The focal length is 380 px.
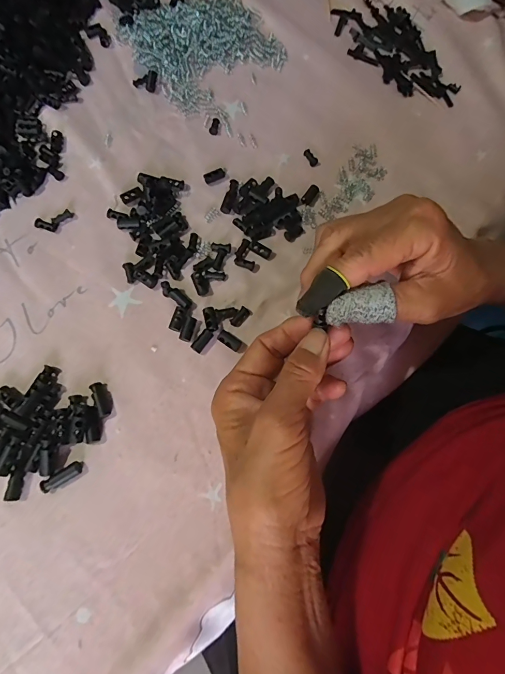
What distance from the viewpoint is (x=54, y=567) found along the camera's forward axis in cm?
25.3

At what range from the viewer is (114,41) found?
36.9 centimetres

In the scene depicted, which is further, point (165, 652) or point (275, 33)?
point (275, 33)

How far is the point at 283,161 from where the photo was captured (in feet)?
1.10

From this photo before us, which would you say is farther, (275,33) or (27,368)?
(275,33)

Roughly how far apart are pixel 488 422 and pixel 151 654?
27.1cm

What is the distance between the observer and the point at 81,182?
0.33m

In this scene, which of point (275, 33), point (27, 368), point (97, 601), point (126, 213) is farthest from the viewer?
point (275, 33)

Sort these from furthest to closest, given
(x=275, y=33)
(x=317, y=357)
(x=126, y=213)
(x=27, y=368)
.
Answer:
(x=275, y=33) → (x=126, y=213) → (x=27, y=368) → (x=317, y=357)

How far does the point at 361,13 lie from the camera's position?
0.38m

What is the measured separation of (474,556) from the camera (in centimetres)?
19.2

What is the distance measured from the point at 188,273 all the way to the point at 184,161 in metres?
0.12

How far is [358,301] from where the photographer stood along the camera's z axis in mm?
215

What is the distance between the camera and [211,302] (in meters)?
0.30

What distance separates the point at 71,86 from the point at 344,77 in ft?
0.90

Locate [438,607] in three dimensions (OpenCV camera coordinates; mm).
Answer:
(89, 128, 191)

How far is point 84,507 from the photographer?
0.860ft

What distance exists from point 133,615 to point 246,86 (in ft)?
1.44

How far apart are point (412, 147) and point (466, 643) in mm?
358

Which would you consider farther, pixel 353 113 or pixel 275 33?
pixel 275 33

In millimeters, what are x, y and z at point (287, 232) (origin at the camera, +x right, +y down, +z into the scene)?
(31, -92, 313)

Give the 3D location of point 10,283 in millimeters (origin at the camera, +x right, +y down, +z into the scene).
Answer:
(-191, -44, 303)

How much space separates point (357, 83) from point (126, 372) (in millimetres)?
360
